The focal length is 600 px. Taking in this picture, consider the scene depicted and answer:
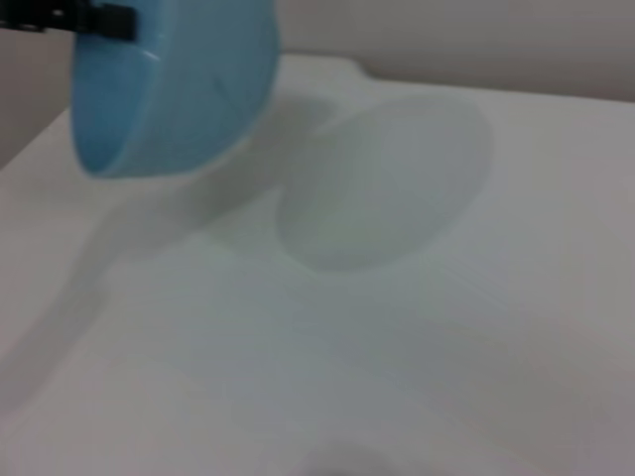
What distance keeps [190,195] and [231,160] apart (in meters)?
0.05

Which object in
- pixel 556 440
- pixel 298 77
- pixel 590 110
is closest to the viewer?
pixel 556 440

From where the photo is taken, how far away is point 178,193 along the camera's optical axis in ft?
1.74

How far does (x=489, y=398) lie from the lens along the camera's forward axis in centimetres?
31.1

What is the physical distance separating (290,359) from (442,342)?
9.2 centimetres

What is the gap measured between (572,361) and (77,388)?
1.030 ft

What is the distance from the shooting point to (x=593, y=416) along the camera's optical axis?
28.9 cm

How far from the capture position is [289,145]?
0.51 m

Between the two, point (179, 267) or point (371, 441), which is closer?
point (371, 441)

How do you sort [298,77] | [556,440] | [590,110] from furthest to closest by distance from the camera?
[298,77], [590,110], [556,440]

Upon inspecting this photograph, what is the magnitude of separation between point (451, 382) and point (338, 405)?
6.3 cm

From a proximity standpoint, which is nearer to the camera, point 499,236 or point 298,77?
point 499,236

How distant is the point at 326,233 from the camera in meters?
0.42

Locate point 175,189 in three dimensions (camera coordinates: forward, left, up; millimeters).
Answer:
(537, 133, 44)

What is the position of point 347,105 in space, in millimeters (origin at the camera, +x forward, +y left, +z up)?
(517, -20, 115)

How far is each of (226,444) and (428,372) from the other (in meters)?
0.12

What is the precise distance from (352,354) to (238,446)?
8.2 cm

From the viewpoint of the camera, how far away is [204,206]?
50.4 cm

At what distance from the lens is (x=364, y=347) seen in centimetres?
35.4

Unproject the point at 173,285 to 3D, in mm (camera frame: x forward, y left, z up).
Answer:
(452, 113, -34)

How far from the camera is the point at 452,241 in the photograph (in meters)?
0.38

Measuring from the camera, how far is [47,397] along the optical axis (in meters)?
0.42

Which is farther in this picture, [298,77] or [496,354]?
[298,77]
